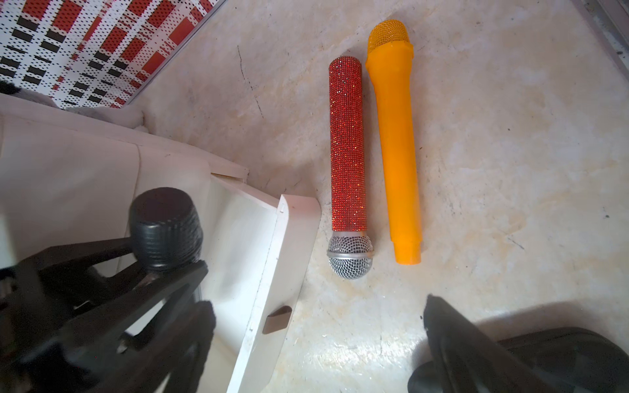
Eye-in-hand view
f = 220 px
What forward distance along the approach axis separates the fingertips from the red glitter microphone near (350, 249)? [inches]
Close to 4.6 inches.

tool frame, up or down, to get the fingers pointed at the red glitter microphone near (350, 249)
Go down.

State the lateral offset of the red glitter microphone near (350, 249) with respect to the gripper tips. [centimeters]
Best guess: 3.3 centimeters right.

